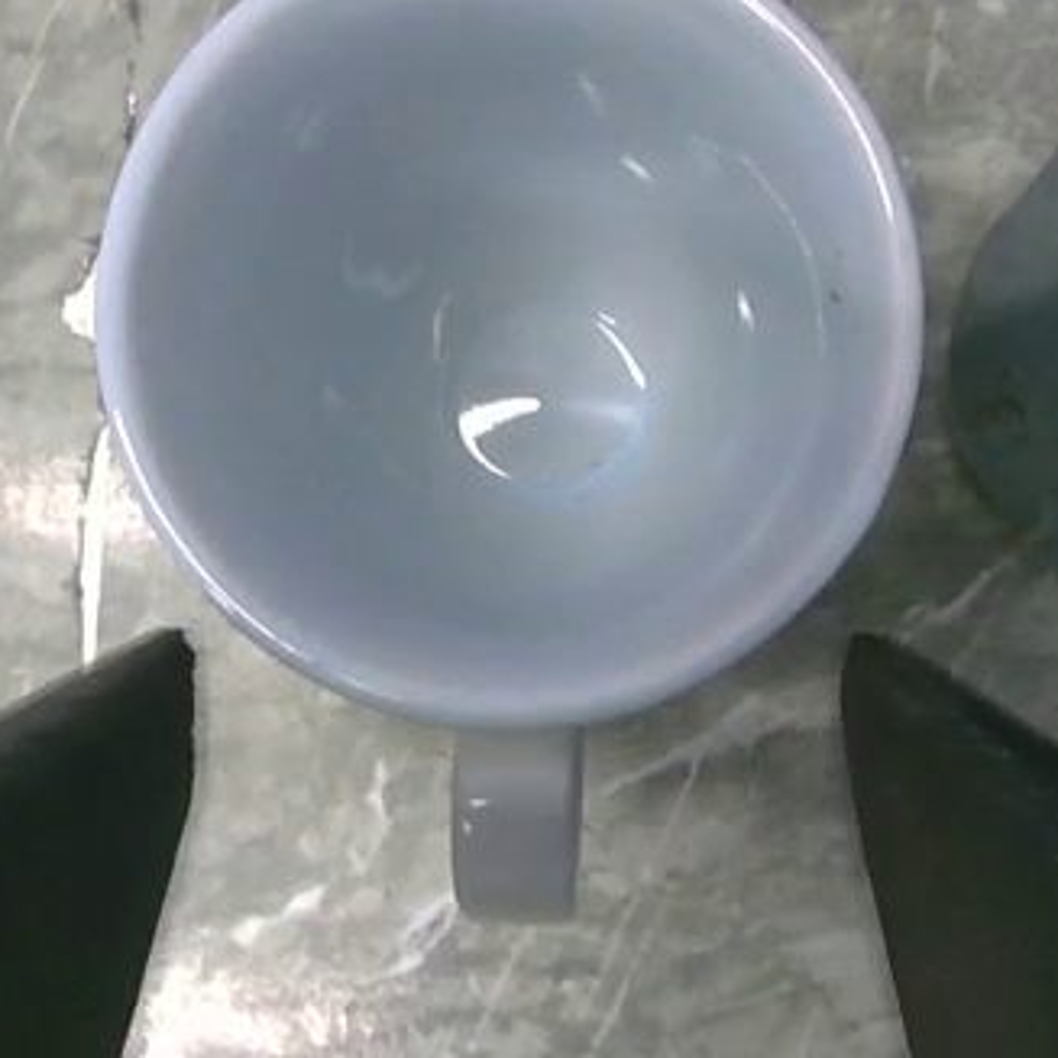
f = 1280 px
the handle at (512, 774) z-depth (cm)	14
